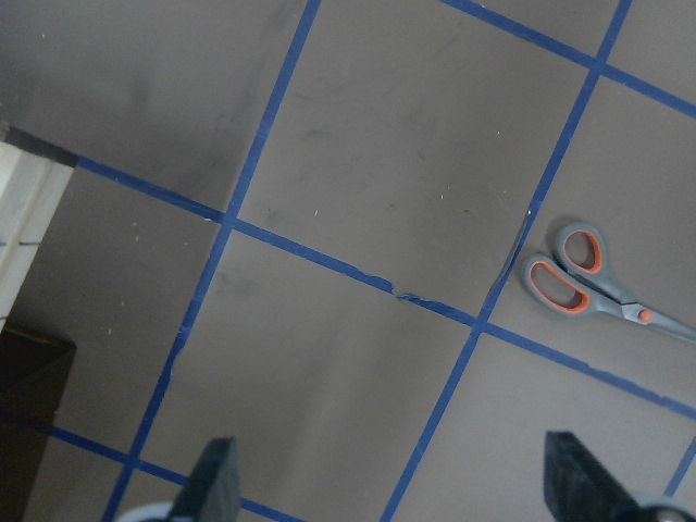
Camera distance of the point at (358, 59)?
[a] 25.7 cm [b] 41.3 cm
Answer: [b] 41.3 cm
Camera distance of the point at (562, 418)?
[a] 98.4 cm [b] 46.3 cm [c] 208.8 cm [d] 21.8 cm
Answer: [b] 46.3 cm
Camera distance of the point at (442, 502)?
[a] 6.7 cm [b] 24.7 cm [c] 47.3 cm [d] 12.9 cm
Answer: [c] 47.3 cm
